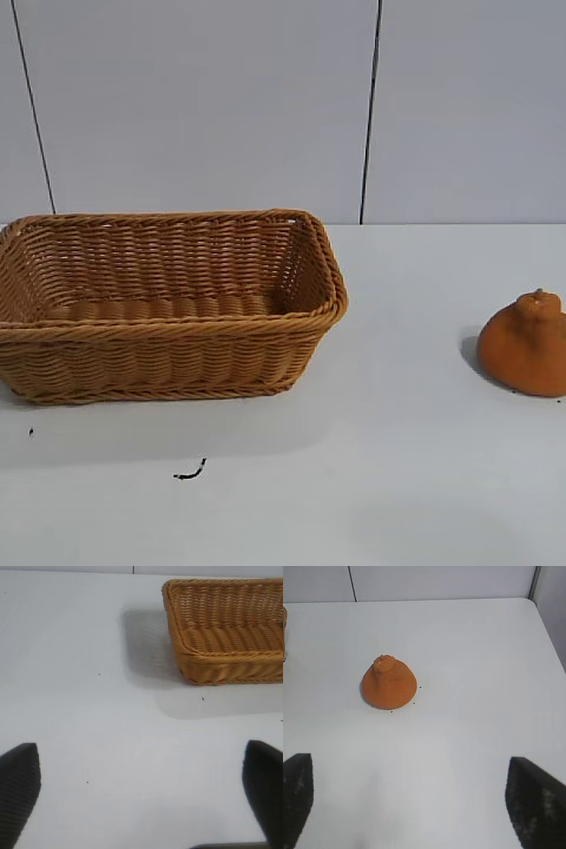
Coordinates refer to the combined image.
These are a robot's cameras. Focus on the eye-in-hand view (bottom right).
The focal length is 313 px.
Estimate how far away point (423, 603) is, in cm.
82.9
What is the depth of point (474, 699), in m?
0.57
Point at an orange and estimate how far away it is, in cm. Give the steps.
Location: (389, 683)
Edge pixels: (373, 707), (404, 664)
Apparent span = √((404 - 373)² + (707 - 664)²) = 53 px
Real span ≈ 9.6 cm
Depth = focal length · real span / apparent span = 313 · 9.6 / 53 = 56.7 cm
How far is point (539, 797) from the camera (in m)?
0.10
